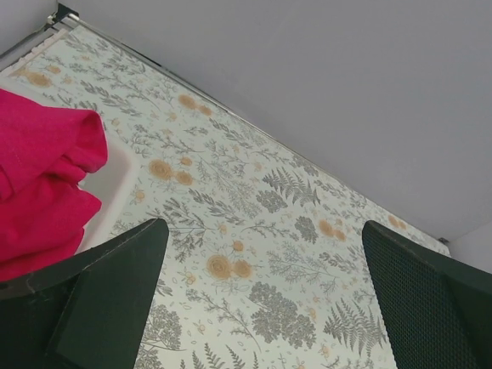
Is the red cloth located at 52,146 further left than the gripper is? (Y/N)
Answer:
Y
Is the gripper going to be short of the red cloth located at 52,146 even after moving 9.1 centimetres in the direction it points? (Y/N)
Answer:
Y
